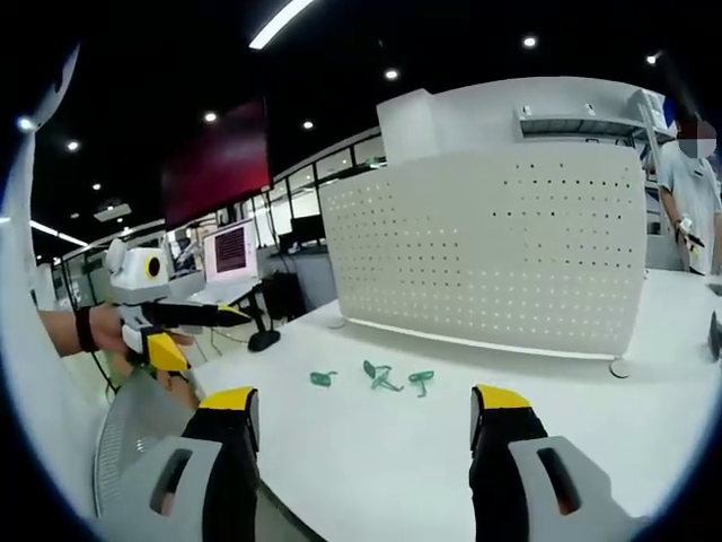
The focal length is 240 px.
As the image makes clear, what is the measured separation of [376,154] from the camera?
3.594 metres

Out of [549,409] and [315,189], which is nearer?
[549,409]

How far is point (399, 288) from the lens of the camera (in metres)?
0.521

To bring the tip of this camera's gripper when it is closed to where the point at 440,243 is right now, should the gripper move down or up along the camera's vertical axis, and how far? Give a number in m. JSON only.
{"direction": "up", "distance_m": 0.123}

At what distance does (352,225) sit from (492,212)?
1.043 feet

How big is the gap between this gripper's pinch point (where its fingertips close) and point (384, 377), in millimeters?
286

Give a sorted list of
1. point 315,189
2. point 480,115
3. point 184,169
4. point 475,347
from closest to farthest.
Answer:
point 475,347
point 184,169
point 480,115
point 315,189

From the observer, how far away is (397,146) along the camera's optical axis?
257.5 cm

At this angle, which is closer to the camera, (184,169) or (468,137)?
(184,169)

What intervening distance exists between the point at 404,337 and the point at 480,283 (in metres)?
0.215

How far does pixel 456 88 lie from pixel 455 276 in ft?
9.837

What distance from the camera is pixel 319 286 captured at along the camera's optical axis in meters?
2.495

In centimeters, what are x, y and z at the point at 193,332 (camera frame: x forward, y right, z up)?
(24.8, -22.3, -6.9)

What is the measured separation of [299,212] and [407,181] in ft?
17.009

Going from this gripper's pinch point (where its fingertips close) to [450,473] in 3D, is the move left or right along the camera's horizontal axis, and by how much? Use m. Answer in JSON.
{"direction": "right", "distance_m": 0.086}

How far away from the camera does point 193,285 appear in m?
3.103

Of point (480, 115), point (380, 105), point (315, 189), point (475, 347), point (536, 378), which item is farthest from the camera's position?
point (315, 189)

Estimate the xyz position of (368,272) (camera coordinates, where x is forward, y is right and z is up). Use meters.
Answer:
(0.566, 0.009, 0.016)

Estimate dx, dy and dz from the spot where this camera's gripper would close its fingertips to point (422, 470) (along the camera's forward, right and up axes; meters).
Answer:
(0.077, 0.055, -0.165)

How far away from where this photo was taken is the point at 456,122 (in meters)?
2.233

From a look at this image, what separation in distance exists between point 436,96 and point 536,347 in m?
3.133

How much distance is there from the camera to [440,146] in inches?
92.64

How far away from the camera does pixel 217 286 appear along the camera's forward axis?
2.793 ft

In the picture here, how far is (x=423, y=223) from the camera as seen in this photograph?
43.7 centimetres

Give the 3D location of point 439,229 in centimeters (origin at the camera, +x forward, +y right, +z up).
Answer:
(42.0, 13.8, 9.1)

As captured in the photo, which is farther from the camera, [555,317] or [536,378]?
[555,317]

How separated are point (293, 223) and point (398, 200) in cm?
264.7
